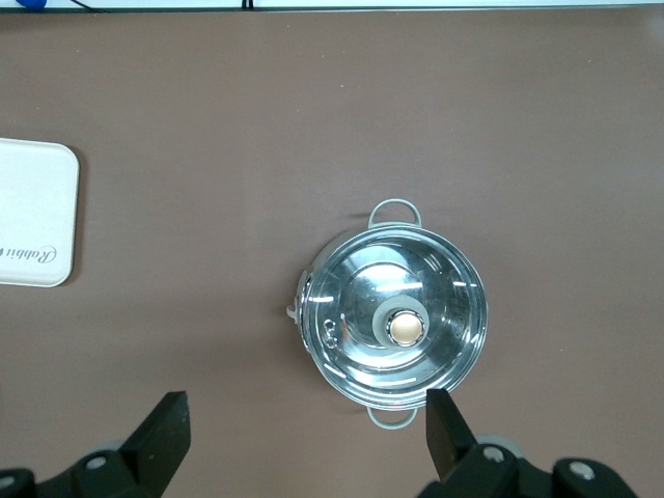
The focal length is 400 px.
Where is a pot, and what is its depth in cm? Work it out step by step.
Pixel: (388, 310)
Edges: (327, 380), (457, 249)
Apparent size = √((457 − 327)² + (380 − 249)²) = 185 px
Actual size ≈ 24.0 cm
Distance from the camera = focal length × actual size / apparent size = 400 × 24.0 / 185 = 51.9 cm
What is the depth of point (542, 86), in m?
0.649
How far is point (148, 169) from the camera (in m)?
0.619
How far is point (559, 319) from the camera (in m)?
0.664
